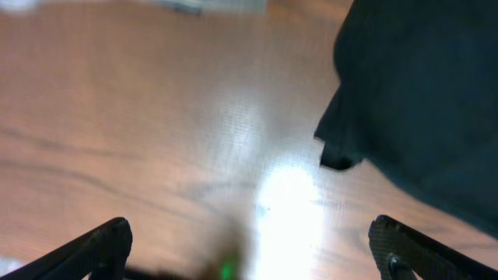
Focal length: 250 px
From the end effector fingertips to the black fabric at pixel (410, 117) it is 22.3 centimeters.
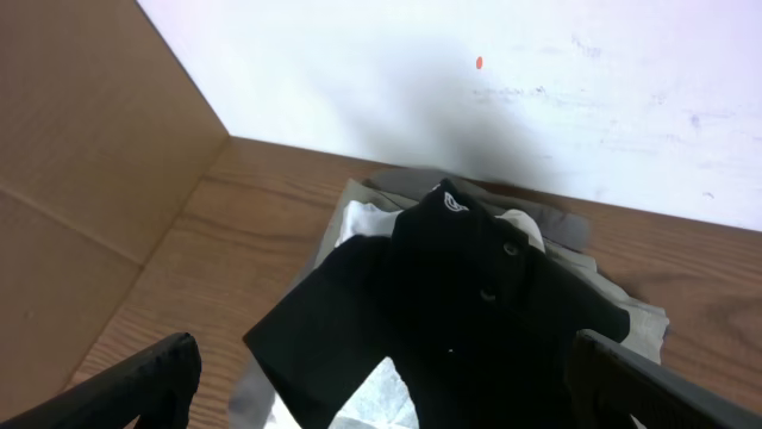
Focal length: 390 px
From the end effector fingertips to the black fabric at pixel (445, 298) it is 16.0 centimeters.
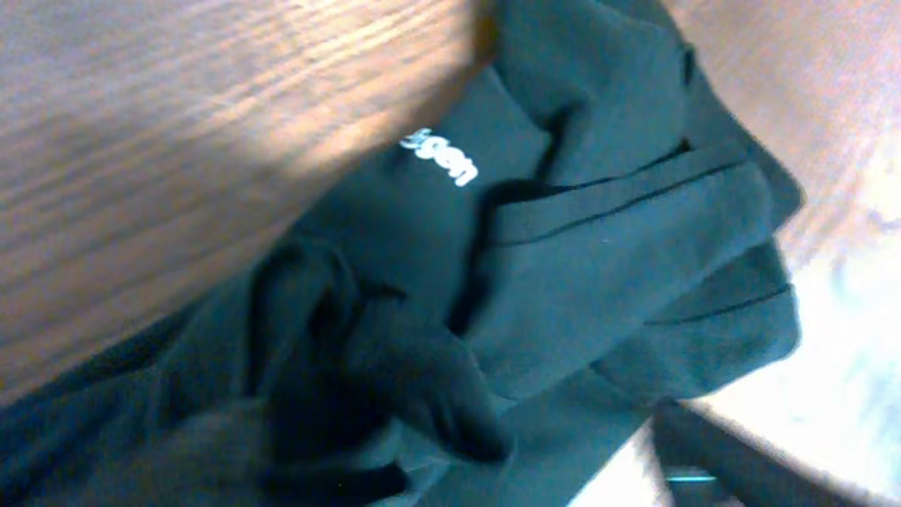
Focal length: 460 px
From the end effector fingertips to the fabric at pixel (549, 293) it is 9.6 centimeters.
